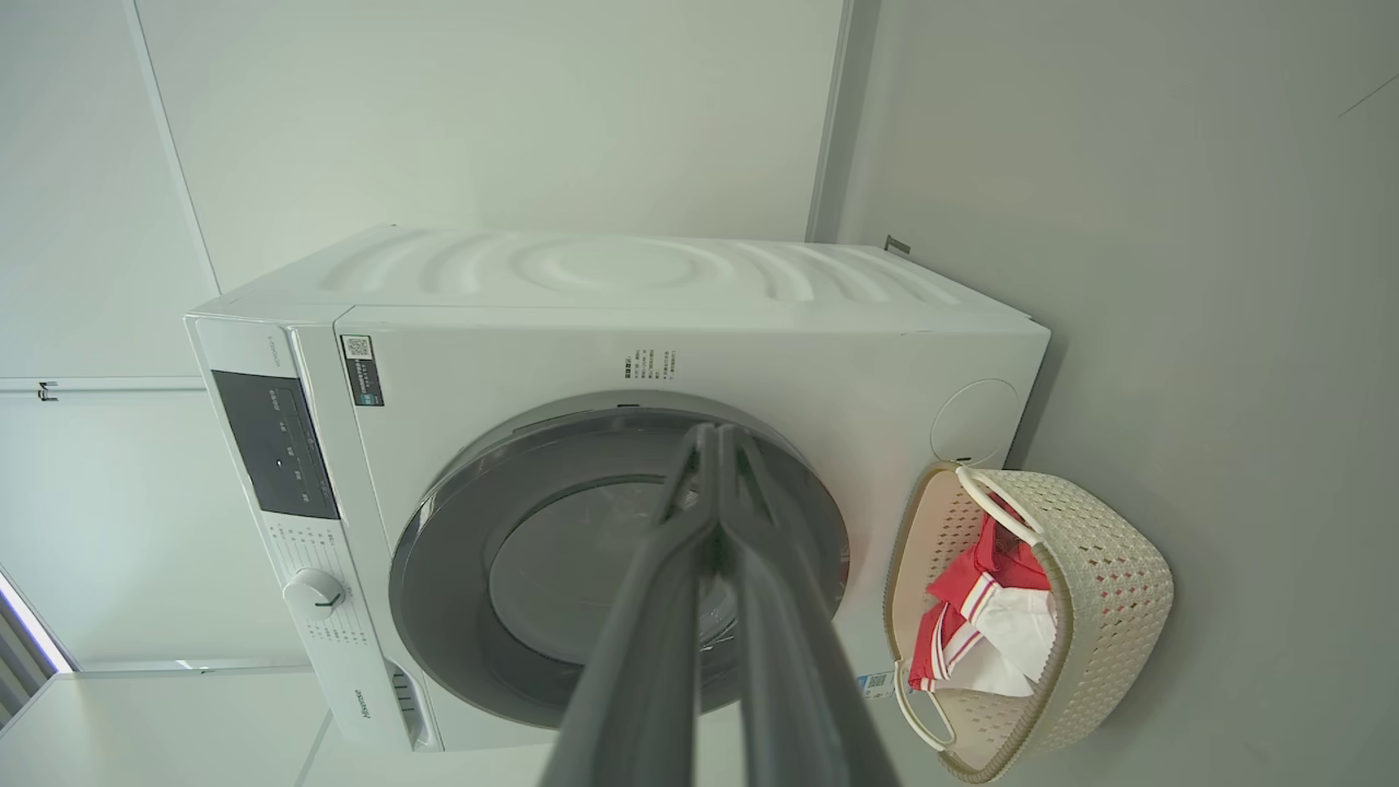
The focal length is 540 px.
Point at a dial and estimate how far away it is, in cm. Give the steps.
Pixel: (315, 594)
Edge pixels: (292, 577), (329, 614)
Apparent size = √((329 − 292)² + (614 − 577)²) = 52 px
Actual size ≈ 4.3 cm
Distance from the camera = focal length × actual size ÷ apparent size = 540 × 4.3 ÷ 52 = 44.7 cm
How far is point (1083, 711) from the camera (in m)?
0.38
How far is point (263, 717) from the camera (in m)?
1.06
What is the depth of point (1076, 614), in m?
0.34
